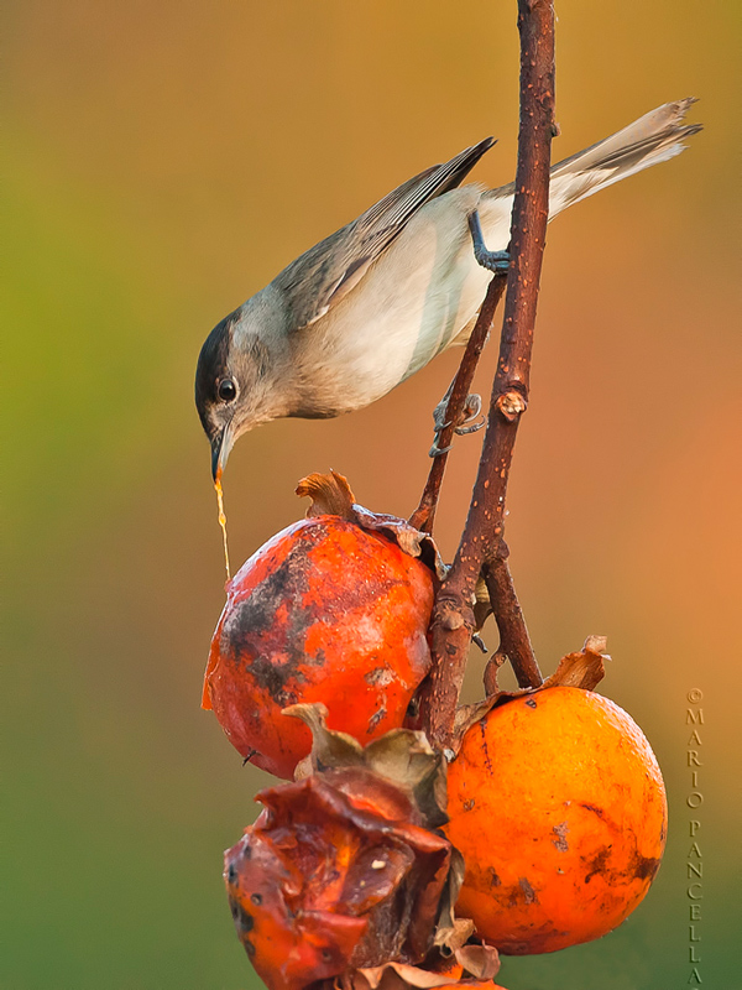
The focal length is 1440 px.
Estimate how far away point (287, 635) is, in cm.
30.9
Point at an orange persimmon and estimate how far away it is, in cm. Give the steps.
Location: (554, 821)
Edges: (539, 952), (571, 687)
Size in the image = sqrt((571 - 539)**2 + (952 - 687)**2) = 267 px
Physical size ~ 5.7 cm
Depth = focal length * physical size / size in the image = 1440 * 5.7 / 267 = 30.7 cm
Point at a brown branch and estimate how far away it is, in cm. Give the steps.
Location: (456, 406)
Edges: (419, 527), (496, 275)
Size in the image = sqrt((496 - 419)**2 + (527 - 275)**2) = 264 px
Physical size ~ 6.4 cm
Depth = focal length * physical size / size in the image = 1440 * 6.4 / 264 = 34.9 cm
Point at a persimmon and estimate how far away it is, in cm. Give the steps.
Location: (320, 631)
Edges: (251, 760), (382, 517)
Size in the image = sqrt((382 - 251)**2 + (760 - 517)**2) = 276 px
Physical size ~ 6.0 cm
Depth = focal length * physical size / size in the image = 1440 * 6.0 / 276 = 31.3 cm
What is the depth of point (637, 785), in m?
0.31
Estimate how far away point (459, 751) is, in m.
0.32
